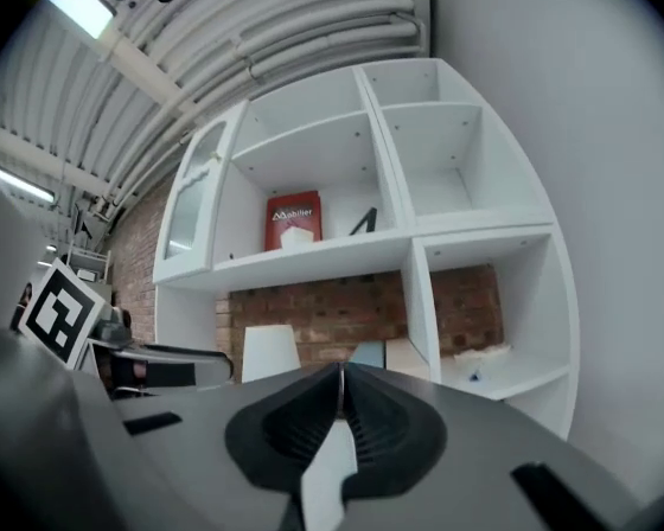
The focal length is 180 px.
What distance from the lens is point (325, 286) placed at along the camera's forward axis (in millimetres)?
602

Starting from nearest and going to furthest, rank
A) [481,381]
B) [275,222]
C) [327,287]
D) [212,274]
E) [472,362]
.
1. [481,381]
2. [472,362]
3. [212,274]
4. [275,222]
5. [327,287]

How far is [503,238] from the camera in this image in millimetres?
220

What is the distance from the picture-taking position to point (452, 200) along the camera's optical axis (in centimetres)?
47.8

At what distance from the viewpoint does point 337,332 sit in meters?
0.56

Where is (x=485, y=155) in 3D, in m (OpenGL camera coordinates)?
(0.385, 0.288, -0.329)

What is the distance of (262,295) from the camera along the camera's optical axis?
26.36 inches

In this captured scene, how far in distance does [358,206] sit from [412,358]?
1.512 feet

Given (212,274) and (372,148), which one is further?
(372,148)

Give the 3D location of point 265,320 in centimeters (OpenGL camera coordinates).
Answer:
(-25.6, -20.7, -64.3)

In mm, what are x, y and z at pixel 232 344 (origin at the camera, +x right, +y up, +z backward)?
(-421, -326, -667)

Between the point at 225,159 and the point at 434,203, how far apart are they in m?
0.62

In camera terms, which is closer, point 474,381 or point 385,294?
point 474,381

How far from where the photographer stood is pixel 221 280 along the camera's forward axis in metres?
0.45

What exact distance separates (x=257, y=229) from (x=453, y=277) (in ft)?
2.06

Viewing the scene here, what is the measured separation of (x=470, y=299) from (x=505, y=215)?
0.34 m

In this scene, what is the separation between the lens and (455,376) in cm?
25.7

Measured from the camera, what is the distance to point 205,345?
0.56 metres

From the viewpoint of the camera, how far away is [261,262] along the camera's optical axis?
33.5cm

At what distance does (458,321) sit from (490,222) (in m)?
0.36

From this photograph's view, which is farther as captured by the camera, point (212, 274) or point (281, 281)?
point (281, 281)

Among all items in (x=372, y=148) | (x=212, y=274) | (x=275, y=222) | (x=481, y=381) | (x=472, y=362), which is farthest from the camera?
(x=275, y=222)

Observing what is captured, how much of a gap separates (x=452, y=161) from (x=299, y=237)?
0.54 m
